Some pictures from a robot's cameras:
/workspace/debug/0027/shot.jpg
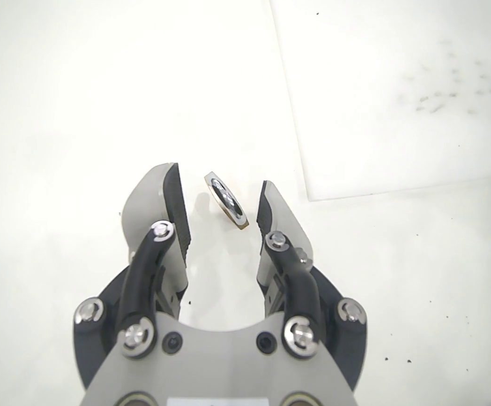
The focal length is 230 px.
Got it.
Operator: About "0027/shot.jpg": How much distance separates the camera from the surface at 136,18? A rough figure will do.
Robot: roughly 178 mm
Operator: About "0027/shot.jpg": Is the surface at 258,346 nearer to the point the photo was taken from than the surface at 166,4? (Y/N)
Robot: Y
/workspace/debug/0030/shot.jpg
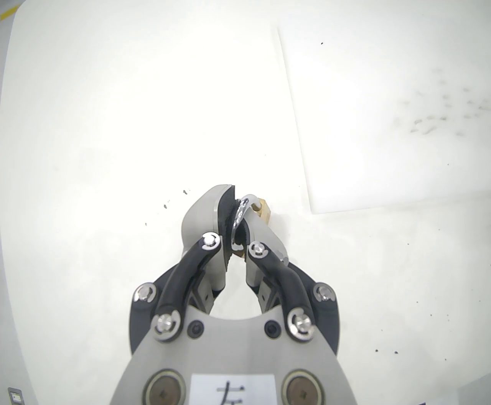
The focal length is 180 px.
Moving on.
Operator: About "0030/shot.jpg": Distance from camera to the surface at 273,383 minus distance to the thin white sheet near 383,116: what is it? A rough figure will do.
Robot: roughly -116 mm
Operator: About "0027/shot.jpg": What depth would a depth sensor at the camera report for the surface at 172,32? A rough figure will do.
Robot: roughly 180 mm
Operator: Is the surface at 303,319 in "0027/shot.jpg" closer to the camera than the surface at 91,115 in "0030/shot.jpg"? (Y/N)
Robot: Y
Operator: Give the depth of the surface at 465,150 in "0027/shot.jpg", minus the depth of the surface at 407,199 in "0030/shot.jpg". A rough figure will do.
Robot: 33 mm
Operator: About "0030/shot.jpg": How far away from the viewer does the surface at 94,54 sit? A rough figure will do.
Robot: roughly 184 mm
